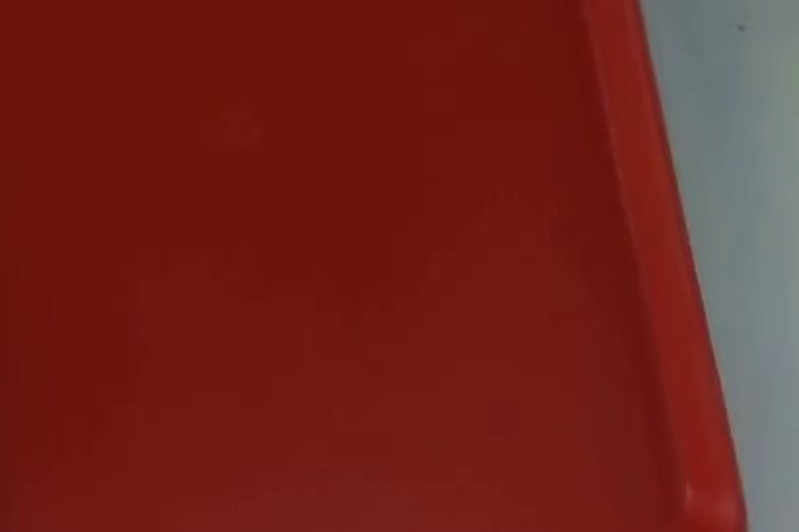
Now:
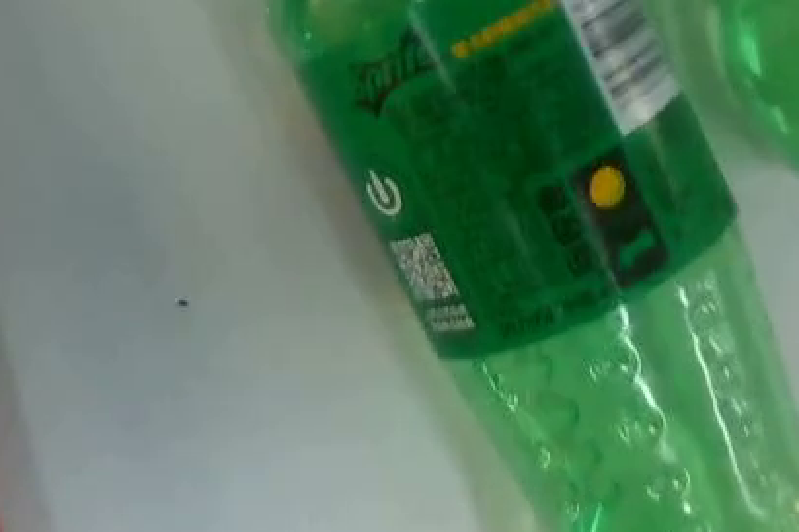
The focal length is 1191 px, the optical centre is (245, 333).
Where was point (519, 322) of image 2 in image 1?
out of view
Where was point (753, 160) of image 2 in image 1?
out of view
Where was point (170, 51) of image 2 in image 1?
out of view
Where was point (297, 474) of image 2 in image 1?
out of view
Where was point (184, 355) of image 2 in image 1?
[750, 50]
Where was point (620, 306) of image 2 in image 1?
out of view
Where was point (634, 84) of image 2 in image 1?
out of view
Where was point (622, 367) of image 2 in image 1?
out of view
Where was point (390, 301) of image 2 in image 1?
out of view
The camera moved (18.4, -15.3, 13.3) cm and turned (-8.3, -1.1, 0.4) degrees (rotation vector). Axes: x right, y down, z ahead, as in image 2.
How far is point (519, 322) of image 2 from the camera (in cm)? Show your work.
In image 1: out of view, so can't triangulate
Depth by eye ≈ 20.0 cm
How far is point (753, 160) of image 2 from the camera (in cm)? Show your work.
In image 1: out of view, so can't triangulate
Depth by eye ≈ 26.4 cm
